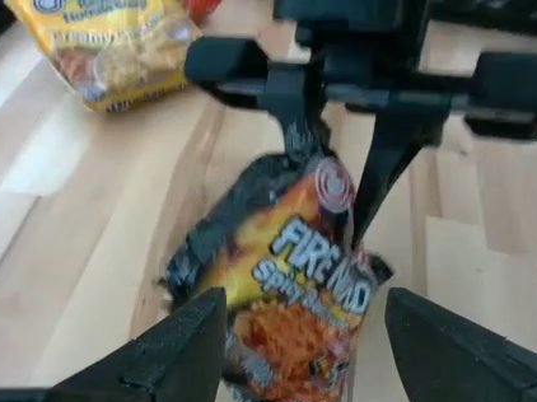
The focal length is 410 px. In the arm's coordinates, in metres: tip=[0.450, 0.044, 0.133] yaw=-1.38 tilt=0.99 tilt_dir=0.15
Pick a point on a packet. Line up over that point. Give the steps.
Packet: at (286, 286)
Where the gripper would land: (283, 392)
Offset right in the image ≈ -0.001 m
Offset up in the image ≈ 0.032 m
Image right, in the arm's axes = (cos(yaw), sin(yaw)) = (cos(-1.38), sin(-1.38)) = (0.190, -0.982)
Image up, in the arm's axes = (-sin(yaw), cos(yaw)) = (0.982, 0.190)
Move = offset right * image right + offset up * image up = -0.001 * (0.190, -0.982) + 0.032 * (0.982, 0.190) = (0.031, 0.007) m
Goal = tip + move = (0.450, 0.044) + (0.031, 0.007) = (0.481, 0.051) m
Distance to move = sqrt(0.031^2 + 0.007^2) = 0.032 m
Already lined up (within 0.02 m)? 0.032 >= 0.02, so no
